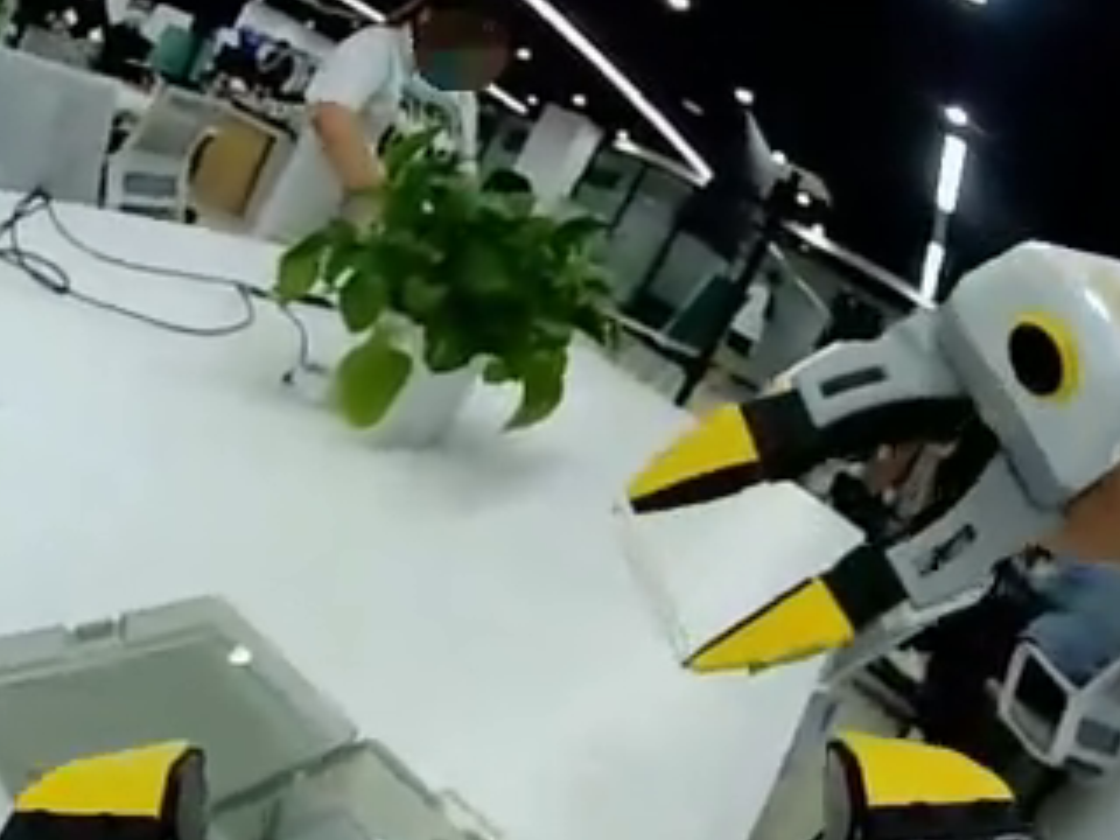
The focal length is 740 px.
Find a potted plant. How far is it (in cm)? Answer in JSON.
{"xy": [463, 288], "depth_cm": 68.3}
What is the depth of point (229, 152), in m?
4.18
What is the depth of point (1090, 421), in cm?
16.2
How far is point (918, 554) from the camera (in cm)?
19.7
